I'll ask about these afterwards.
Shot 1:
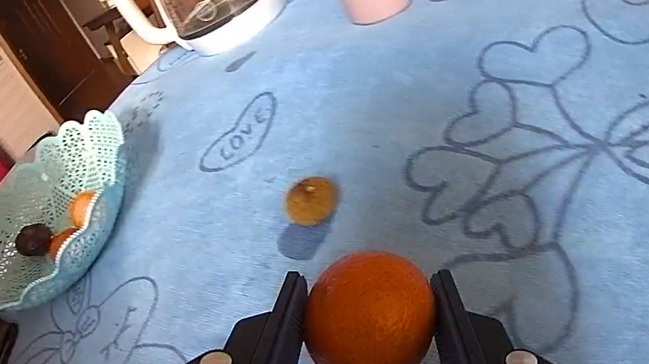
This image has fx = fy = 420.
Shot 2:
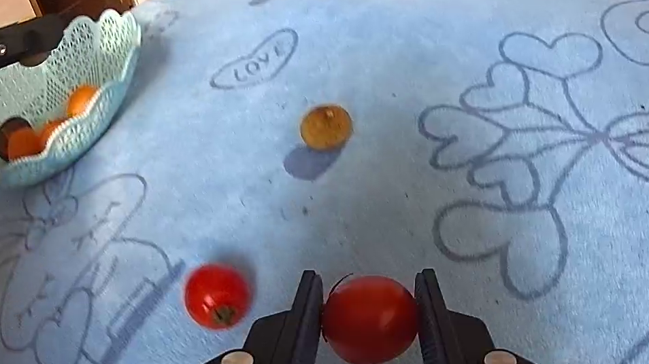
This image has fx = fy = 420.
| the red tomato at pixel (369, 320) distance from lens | 10 cm. |
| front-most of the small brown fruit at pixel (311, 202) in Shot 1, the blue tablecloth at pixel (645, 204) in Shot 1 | The blue tablecloth. |
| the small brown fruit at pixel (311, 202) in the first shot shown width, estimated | 3 cm. |
